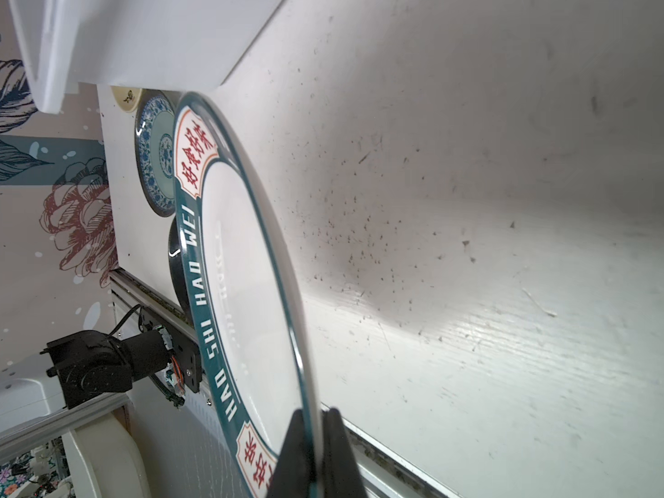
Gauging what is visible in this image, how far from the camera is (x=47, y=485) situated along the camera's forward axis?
0.954 metres

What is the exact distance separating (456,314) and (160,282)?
1.538 feet

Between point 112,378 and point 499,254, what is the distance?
0.476m

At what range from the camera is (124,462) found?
61.4 cm

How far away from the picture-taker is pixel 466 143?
0.577 feet

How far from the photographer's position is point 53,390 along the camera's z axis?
0.351 m

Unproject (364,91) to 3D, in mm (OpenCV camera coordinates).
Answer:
(22, -100, 209)

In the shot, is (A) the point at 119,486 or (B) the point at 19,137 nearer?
(B) the point at 19,137

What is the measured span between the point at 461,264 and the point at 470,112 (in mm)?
80

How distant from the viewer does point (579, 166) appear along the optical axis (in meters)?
0.148

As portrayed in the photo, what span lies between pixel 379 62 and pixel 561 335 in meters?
0.180

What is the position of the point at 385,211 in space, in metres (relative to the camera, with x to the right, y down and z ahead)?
(0.036, -0.024, 0.214)

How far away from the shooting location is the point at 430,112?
185 mm

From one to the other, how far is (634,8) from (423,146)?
95mm

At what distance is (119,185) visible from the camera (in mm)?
552

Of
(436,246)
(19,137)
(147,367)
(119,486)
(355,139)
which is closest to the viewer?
(436,246)

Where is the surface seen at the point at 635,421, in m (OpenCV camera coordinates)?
(0.140, 0.075, 0.149)

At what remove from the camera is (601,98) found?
0.458 ft

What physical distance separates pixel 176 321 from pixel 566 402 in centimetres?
47.7

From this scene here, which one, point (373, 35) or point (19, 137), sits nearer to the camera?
point (373, 35)

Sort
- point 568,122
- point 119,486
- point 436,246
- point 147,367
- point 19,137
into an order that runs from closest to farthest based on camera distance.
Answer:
1. point 568,122
2. point 436,246
3. point 147,367
4. point 19,137
5. point 119,486

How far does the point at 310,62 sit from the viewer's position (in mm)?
234

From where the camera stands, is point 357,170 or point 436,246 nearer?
point 436,246
